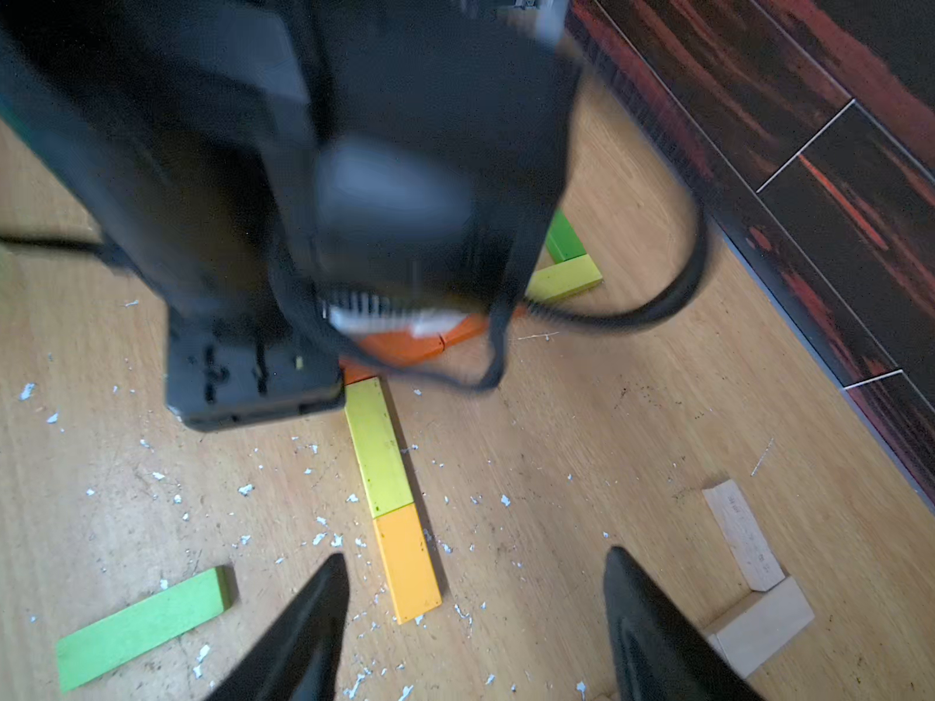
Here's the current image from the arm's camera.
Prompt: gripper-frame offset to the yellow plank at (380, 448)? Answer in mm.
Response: 63mm to the left; 97mm down; 157mm forward

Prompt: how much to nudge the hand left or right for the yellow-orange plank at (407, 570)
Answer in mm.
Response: 40mm to the left

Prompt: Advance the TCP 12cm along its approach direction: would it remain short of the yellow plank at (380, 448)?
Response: yes

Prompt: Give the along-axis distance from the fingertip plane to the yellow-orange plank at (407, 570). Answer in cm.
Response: 10.4cm

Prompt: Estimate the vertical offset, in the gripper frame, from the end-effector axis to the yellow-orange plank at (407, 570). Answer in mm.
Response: 146mm down

